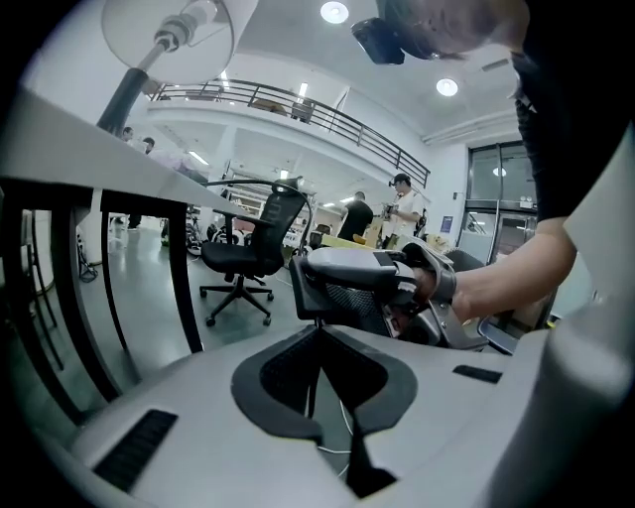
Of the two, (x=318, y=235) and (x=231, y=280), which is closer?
(x=231, y=280)

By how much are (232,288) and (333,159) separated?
3.044m

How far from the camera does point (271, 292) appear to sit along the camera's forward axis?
135.2 centimetres

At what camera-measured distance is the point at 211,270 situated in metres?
1.532

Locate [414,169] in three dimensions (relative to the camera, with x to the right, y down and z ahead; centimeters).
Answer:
(287.6, -243.3, 359.2)

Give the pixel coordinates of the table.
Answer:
(69, 139)

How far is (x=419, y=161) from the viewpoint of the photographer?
3.595 m

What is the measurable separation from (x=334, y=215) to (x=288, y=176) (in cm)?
343.2

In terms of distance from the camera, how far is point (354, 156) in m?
2.848

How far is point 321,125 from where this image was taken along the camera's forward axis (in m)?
2.687

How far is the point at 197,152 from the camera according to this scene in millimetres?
3544

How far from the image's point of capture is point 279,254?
1.052m

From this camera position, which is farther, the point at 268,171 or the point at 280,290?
the point at 268,171

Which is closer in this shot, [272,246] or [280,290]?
[272,246]

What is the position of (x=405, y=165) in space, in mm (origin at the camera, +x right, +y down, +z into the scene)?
(2470, -2409, 3441)

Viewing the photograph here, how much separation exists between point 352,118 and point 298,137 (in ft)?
5.032

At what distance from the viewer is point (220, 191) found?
7.970 feet

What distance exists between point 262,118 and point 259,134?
313 millimetres
